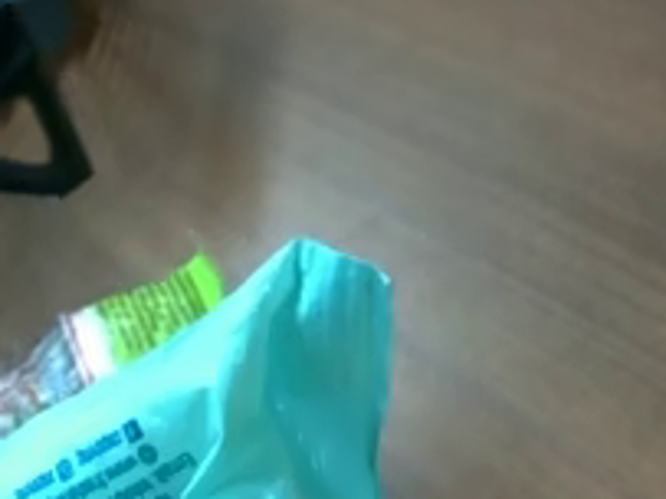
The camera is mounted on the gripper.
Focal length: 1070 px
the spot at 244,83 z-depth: 0.609 metres.
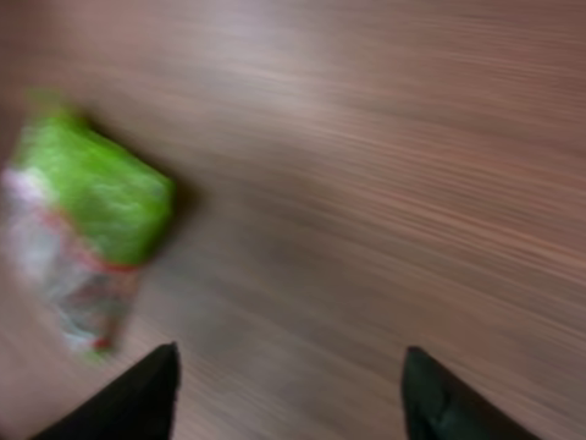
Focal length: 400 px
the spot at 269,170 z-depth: 0.234 metres.
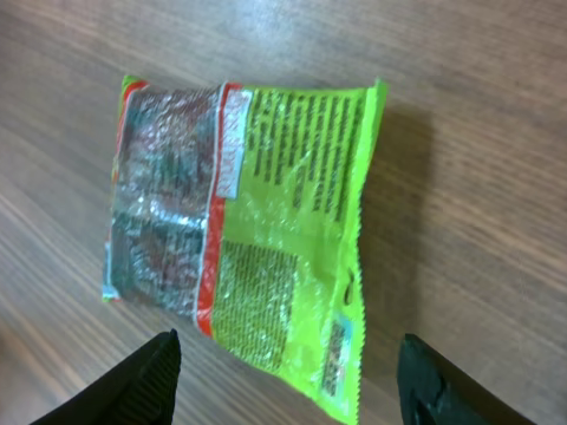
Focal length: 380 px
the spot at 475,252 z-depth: 0.160 metres.
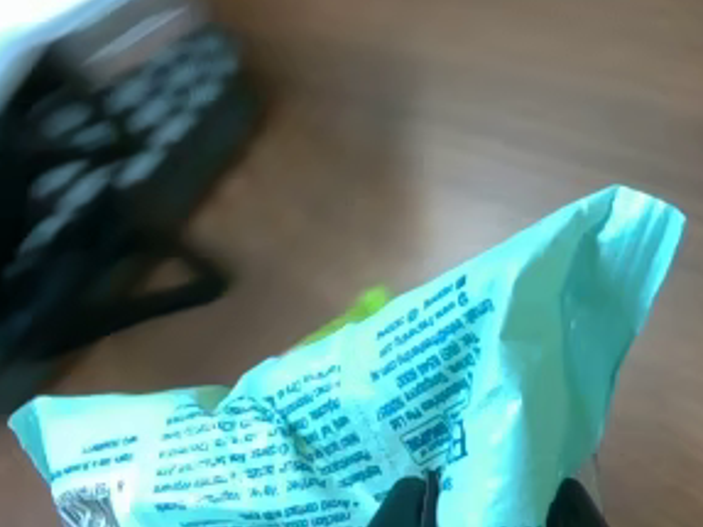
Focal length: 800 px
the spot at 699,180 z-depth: 0.416 metres.
